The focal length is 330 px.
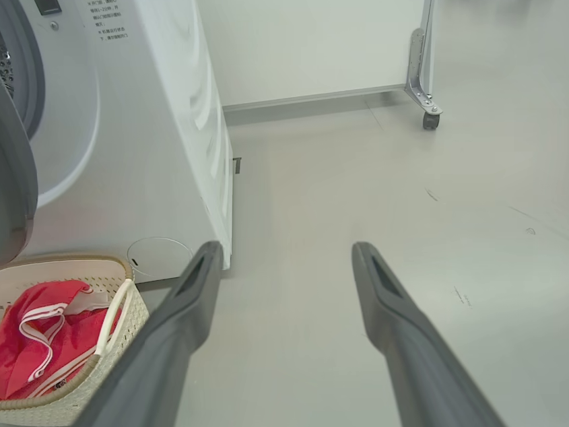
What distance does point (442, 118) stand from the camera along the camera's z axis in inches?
37.08

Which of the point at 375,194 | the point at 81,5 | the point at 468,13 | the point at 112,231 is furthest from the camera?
the point at 468,13

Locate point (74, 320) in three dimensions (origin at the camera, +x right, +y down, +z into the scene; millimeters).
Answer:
(-296, 150, 447)

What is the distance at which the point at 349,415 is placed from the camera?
404mm

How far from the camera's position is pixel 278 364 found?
460 mm

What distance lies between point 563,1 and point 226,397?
8.461ft

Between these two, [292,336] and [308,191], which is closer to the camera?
[292,336]

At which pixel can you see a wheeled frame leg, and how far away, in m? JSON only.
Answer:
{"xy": [425, 80], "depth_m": 0.962}

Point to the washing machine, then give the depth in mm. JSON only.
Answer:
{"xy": [147, 147], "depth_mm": 387}

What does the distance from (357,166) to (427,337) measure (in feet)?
2.511

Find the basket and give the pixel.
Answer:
(11, 399)

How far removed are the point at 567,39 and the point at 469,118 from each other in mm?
886

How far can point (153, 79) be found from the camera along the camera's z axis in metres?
0.337

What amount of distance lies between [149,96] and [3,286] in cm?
38.6

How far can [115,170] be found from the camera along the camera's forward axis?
0.401 metres

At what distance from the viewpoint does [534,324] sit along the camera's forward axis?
18.72 inches

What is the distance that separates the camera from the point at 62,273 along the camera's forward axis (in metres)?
0.477

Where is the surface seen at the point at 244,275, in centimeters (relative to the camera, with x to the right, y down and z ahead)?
(-7.1, 11.1, 58.2)

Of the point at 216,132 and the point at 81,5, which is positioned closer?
the point at 81,5

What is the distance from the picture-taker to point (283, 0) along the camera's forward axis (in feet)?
2.602
